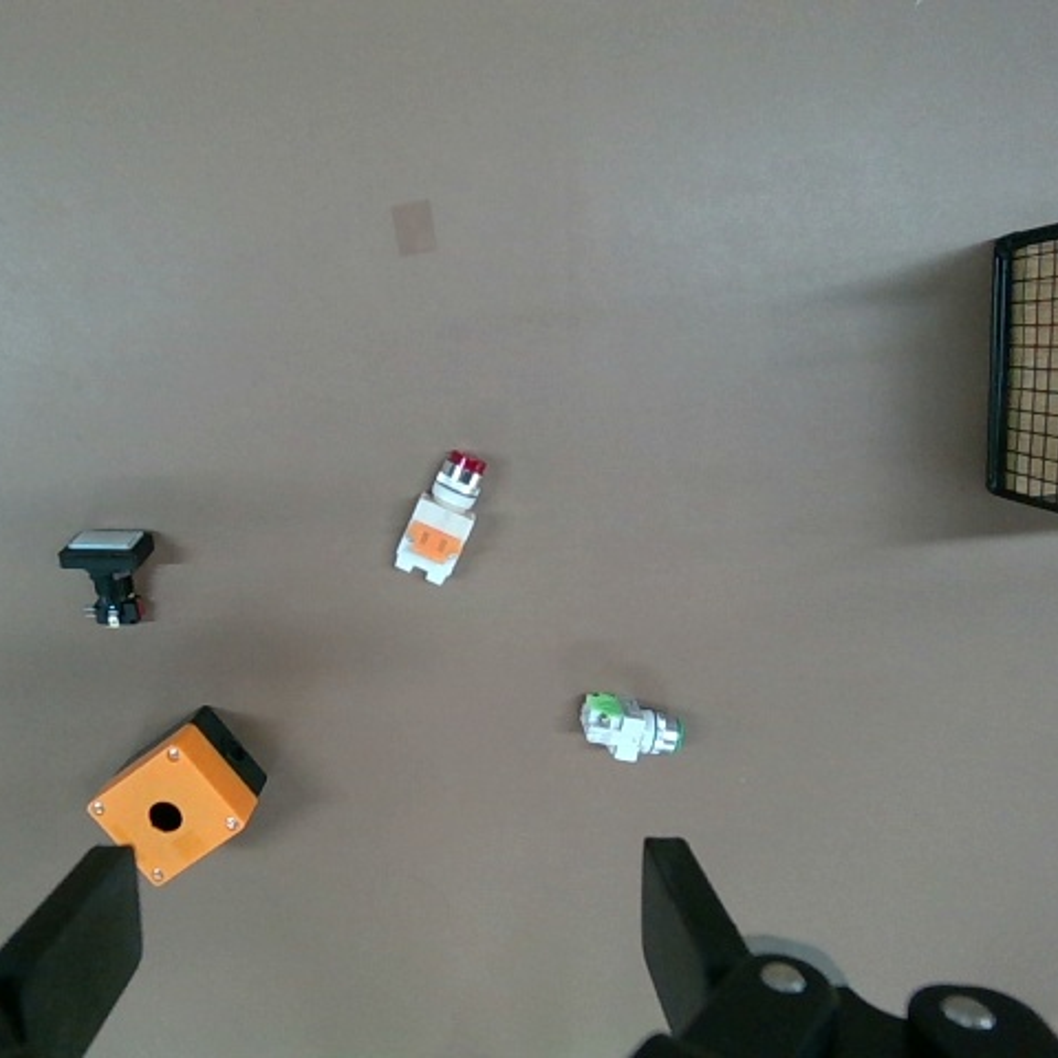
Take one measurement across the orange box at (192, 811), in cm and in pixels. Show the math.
True size ≈ 7.4 cm
Endpoints: (144, 753), (220, 845)
Apparent size = √((220 - 144)² + (845 - 753)²) = 119 px
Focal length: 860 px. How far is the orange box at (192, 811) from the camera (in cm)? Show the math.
Distance = focal length × true size / apparent size = 860 × 7.4 / 119 = 53.5 cm
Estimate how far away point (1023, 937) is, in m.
0.618
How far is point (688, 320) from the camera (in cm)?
52.7
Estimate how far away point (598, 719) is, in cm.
55.7
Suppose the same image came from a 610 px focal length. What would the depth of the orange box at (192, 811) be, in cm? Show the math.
Distance = focal length × true size / apparent size = 610 × 7.4 / 119 = 37.9 cm
